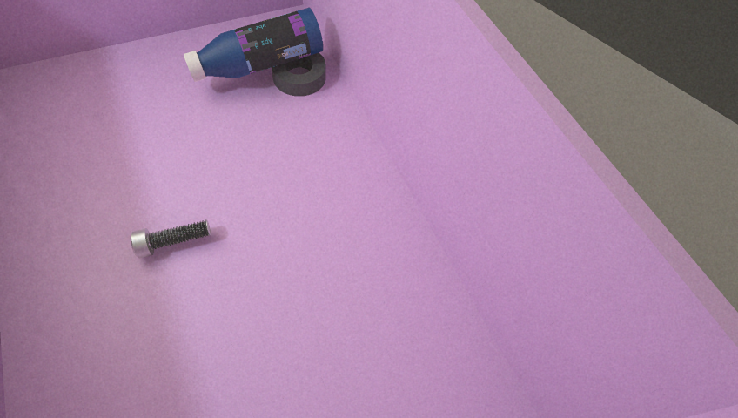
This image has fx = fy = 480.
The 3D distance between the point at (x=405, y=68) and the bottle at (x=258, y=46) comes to 18.1 centimeters.
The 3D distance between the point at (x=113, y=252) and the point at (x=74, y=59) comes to 26.6 centimeters.
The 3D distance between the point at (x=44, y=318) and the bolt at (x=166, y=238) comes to 11.4 centimeters.
